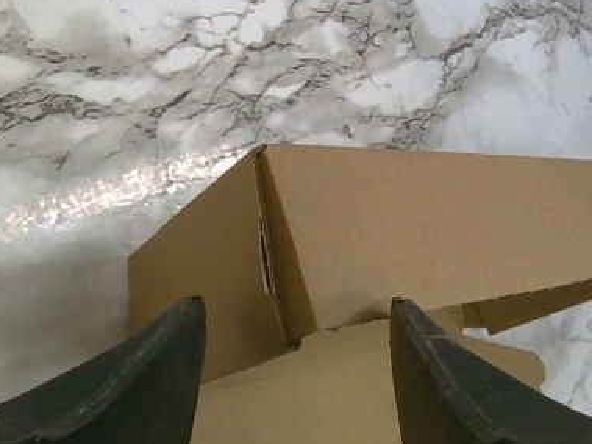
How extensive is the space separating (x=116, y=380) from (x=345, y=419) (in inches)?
7.48

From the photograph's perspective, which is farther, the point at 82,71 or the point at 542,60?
the point at 542,60

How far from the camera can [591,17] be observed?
1.477 ft

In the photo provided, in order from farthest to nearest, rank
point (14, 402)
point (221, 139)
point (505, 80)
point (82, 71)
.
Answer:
point (505, 80)
point (221, 139)
point (82, 71)
point (14, 402)

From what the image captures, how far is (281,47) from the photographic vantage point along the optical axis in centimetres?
27.5

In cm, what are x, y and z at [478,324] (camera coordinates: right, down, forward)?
(9.7, 5.4, 31.8)

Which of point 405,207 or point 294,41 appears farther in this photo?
point 294,41

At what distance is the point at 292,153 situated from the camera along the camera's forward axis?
154 millimetres

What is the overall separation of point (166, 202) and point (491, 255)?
0.394 ft

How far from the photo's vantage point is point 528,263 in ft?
0.62

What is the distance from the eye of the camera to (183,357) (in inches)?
4.88

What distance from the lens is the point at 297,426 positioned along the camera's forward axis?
0.825 feet

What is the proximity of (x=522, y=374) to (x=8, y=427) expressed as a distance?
307 mm

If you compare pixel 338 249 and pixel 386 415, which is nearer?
pixel 338 249

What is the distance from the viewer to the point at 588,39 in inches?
17.42

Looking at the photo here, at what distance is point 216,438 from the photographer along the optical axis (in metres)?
0.23

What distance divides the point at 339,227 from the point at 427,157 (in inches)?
1.86

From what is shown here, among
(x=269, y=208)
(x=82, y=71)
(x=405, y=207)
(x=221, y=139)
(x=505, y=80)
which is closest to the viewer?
(x=269, y=208)

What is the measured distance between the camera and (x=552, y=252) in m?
0.20

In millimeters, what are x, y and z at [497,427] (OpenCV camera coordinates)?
(24, 24, 71)

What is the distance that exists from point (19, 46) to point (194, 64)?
65mm

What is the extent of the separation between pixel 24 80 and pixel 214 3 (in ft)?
0.28

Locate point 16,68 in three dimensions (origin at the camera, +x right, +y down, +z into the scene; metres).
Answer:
(-0.093, -0.051, 0.208)
